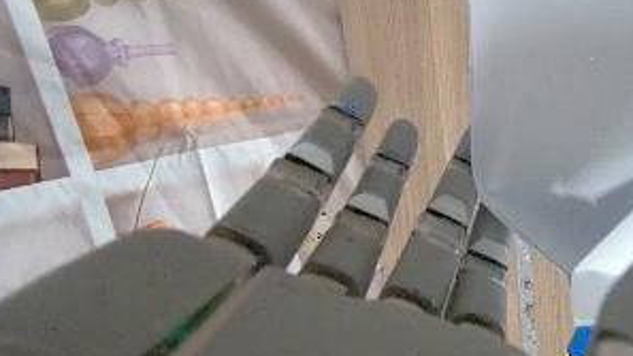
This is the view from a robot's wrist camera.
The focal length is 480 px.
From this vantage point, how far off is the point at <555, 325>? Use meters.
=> 0.387
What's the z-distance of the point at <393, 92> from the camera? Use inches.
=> 20.4
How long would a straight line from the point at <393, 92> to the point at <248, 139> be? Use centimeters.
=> 15.8
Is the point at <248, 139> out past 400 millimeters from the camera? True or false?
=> True
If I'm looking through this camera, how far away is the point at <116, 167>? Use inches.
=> 19.7
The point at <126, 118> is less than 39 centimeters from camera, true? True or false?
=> False
